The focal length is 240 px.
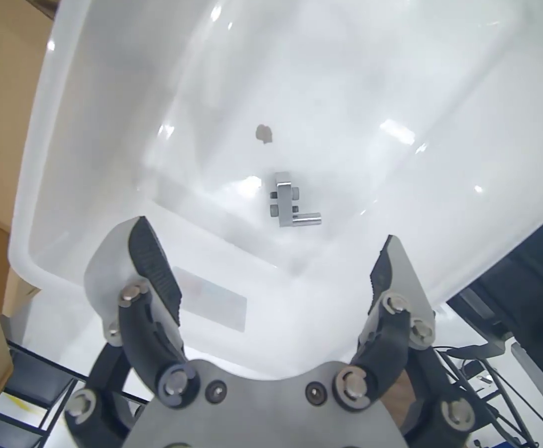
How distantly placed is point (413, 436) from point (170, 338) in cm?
7.9

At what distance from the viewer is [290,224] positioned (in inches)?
7.98

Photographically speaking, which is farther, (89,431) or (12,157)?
(12,157)

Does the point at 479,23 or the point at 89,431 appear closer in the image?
the point at 89,431

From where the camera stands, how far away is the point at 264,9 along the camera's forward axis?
0.14m

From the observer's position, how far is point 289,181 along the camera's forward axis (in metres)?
0.19

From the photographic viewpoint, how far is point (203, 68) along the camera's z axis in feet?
0.50

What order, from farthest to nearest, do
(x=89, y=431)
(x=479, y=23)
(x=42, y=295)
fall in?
(x=42, y=295)
(x=479, y=23)
(x=89, y=431)

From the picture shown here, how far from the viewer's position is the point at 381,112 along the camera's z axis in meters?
0.18

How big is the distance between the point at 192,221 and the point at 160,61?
0.388ft

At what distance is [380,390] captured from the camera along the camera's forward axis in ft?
0.20

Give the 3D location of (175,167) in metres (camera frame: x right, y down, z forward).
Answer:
(-0.076, -0.045, 0.183)

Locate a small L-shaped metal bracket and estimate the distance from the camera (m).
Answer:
(288,207), 0.194 m

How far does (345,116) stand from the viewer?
0.17 m

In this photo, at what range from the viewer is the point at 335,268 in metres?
0.24

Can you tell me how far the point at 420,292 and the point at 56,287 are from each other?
0.556ft

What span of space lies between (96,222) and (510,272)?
0.86 meters

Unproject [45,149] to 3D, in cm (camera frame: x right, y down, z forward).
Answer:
(-8.7, -2.9, 8.2)
